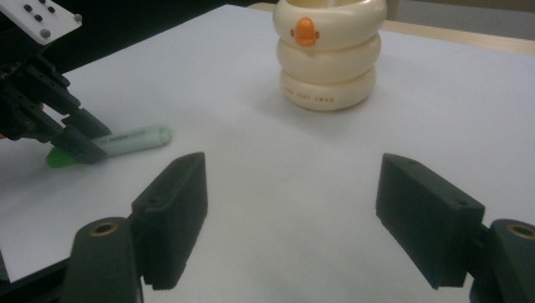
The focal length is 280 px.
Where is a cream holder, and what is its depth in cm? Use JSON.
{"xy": [329, 42], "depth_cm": 22.9}
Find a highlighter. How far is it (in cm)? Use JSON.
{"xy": [150, 136], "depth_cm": 27.3}
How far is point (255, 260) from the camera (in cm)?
18.1
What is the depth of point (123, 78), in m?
0.400
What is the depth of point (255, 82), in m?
0.347
